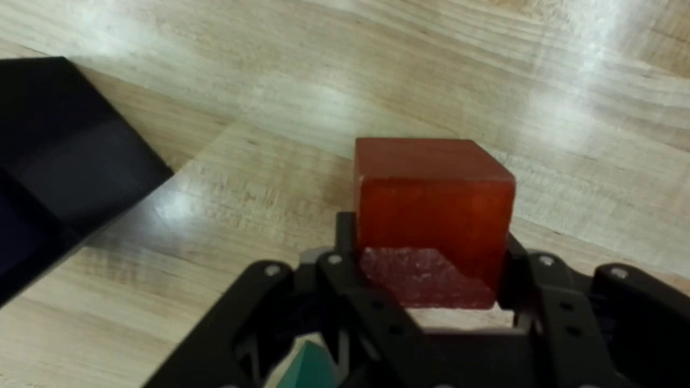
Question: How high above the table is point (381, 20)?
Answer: Its height is 0.000 m.

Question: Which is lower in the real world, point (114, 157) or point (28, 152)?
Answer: Point (114, 157) is lower.

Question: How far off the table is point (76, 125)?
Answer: Its height is 0.030 m.

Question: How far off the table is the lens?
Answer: It's 0.172 m up.

